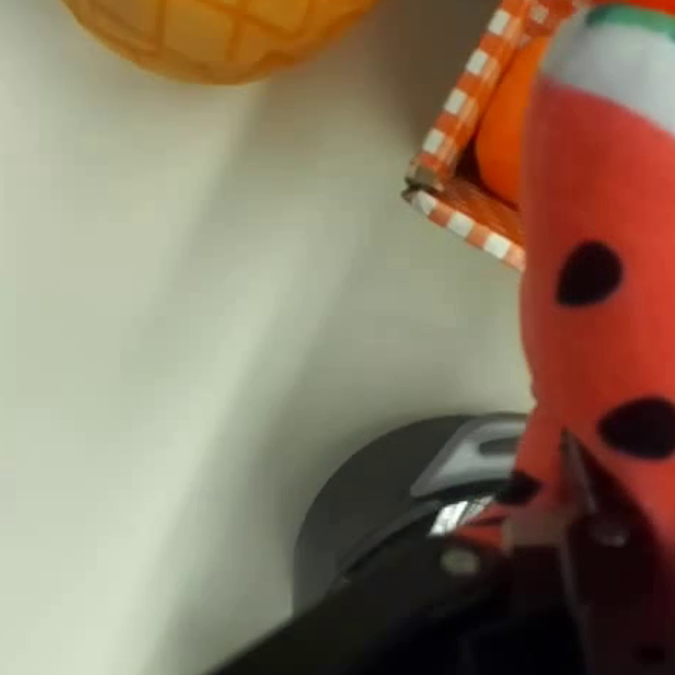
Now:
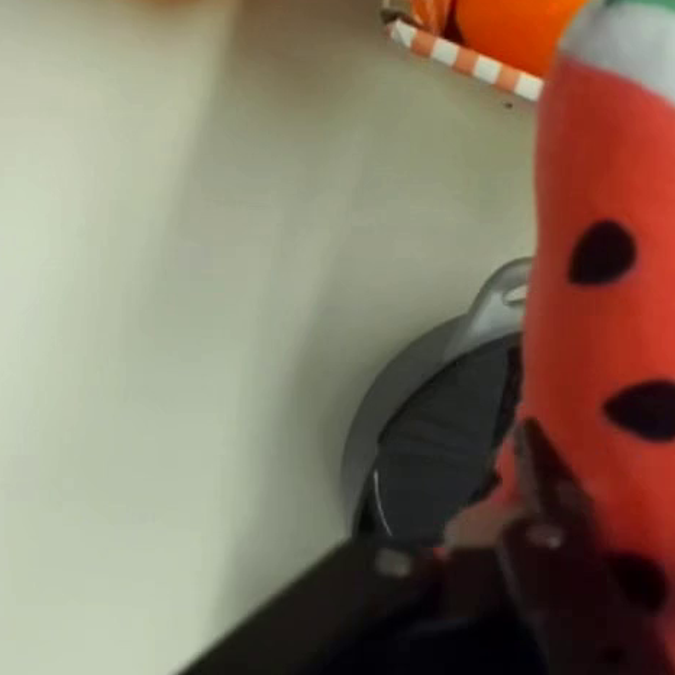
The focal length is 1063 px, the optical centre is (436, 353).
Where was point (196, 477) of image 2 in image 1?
[155, 527]
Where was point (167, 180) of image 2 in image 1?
[170, 244]
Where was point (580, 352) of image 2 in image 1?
moved
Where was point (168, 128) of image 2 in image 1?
[179, 194]
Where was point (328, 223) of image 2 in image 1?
[319, 307]
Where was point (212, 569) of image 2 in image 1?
[157, 615]
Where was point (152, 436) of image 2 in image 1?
[119, 484]
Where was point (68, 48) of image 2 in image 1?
[93, 103]
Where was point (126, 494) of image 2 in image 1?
[86, 535]
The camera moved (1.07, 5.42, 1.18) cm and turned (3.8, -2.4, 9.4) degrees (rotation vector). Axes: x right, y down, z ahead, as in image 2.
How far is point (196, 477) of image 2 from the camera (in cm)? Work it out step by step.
Match in image 1: (155, 527)
Lens distortion: small
Corrected for the turn = (155, 527) rotated by (-3.8, 2.4, -9.4) degrees = (236, 638)
Shift in y = 638 - 477 = 161 px
Pixels from centre = 638 - 353 = 285 px
Depth = (focal length * move down - pixels from centre * move ahead) / shift = (1063 * 5.42 - 285 * 1.18) / 161 = (5761.46 - 336.3) / 161 = 5425.16 / 161 = 33.7 cm
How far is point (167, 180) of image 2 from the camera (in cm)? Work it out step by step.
Match in image 1: (170, 244)
Lens distortion: small
Corrected for the turn = (170, 244) rotated by (-3.8, 2.4, -9.4) degrees = (209, 356)
Shift in y = 356 - 180 = 176 px
Pixels from centre = 356 - 353 = 3 px
Depth = (focal length * move down - pixels from centre * move ahead) / shift = (1063 * 5.42 - 3 * 1.18) / 176 = (5761.46 - 3.54) / 176 = 5757.92 / 176 = 32.7 cm
